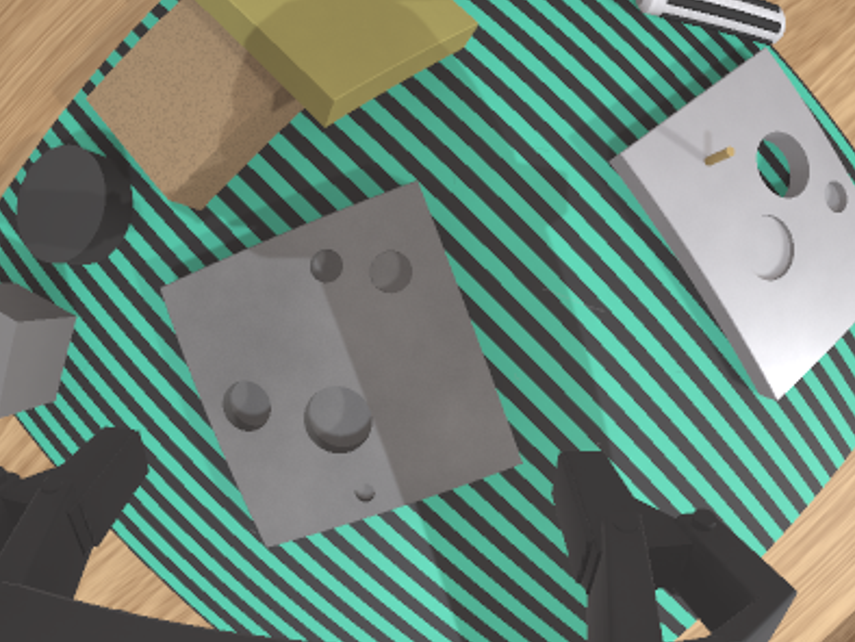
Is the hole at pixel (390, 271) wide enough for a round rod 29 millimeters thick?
no
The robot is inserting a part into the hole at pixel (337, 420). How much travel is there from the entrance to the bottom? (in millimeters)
10 millimeters
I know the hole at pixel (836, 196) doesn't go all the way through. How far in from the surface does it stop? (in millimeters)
6 millimeters
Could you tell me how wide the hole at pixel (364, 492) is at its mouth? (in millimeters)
8 millimeters
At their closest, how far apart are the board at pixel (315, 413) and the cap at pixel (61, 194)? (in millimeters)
37 millimeters
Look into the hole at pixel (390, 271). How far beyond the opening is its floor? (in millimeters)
4 millimeters
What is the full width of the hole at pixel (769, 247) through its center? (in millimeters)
29 millimeters
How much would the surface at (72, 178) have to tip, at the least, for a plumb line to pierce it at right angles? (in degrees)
0°
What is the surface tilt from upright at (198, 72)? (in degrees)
90°
